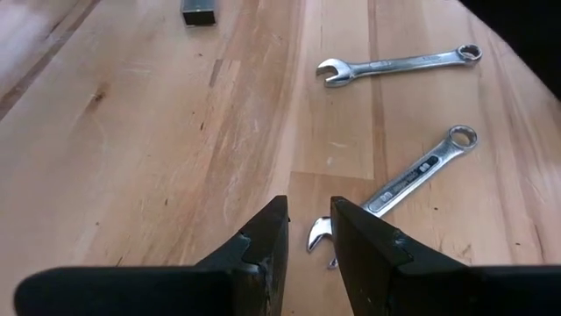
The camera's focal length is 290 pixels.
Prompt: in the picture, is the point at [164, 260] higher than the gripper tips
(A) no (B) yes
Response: A

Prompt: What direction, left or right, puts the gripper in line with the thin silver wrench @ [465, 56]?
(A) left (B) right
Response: B

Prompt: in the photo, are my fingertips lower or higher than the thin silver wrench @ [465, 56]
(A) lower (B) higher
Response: A

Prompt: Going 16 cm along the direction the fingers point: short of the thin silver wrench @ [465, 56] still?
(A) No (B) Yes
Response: A

